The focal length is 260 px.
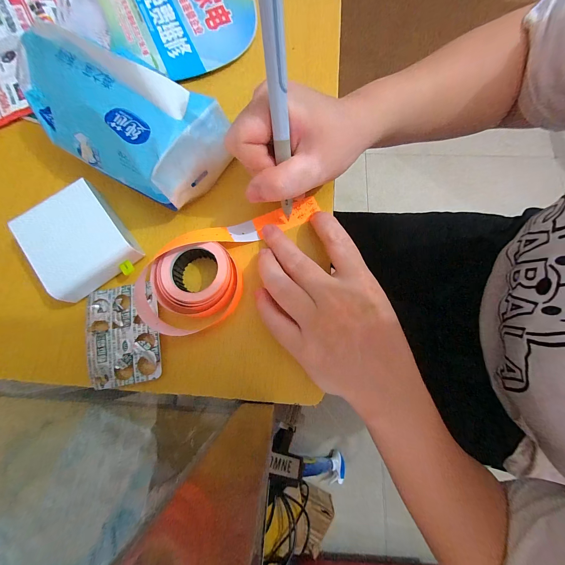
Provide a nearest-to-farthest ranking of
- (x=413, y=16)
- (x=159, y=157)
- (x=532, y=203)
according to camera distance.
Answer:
1. (x=159, y=157)
2. (x=413, y=16)
3. (x=532, y=203)

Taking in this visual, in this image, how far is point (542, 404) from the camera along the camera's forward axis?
20.9cm

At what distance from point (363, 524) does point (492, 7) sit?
65.08 inches

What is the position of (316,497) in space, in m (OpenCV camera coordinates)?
(0.104, 0.650, 0.775)

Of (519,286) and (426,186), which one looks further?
(426,186)

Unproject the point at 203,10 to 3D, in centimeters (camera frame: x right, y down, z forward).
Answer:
(-8.6, -29.4, 27.8)

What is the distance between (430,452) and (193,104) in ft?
1.056

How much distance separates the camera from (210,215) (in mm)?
231

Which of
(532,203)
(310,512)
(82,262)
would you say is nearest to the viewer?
(82,262)

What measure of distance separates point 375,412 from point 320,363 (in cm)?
6.2

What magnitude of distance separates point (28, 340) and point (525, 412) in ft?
1.443

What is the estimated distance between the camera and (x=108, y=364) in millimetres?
194

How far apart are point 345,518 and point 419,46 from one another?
5.194 feet

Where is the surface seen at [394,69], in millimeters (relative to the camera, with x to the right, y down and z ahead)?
(414, -787, 949)

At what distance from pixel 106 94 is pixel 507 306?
1.277ft

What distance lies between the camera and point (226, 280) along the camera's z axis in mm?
196

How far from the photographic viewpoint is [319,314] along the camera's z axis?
0.574ft

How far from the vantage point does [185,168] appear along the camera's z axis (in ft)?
0.631

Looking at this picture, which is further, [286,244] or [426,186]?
[426,186]

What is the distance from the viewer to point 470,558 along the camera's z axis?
20.6cm

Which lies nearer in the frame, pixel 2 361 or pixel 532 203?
pixel 2 361

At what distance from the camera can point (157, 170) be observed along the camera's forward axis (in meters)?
0.173

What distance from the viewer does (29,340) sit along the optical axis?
20.5 centimetres
